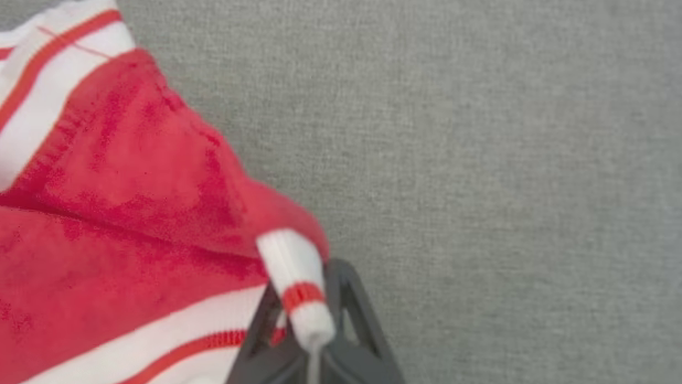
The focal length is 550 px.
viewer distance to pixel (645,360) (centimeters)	18.8
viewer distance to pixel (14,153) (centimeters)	14.1
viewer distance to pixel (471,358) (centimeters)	18.2
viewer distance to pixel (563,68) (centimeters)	23.2
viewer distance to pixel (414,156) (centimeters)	20.8
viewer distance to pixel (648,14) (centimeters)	25.0
